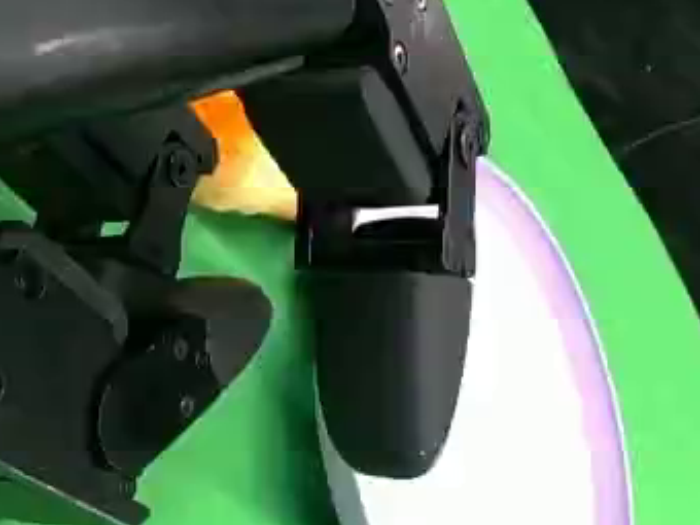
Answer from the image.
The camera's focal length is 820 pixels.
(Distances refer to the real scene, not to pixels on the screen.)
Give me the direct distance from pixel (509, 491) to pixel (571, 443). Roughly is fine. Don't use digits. fifty-eight millimetres
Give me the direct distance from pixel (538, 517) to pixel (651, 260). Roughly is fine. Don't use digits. two hundred seventy-six millimetres
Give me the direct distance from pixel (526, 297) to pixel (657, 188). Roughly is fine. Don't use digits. six hundred eleven millimetres
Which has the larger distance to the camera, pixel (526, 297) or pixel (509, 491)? pixel (526, 297)
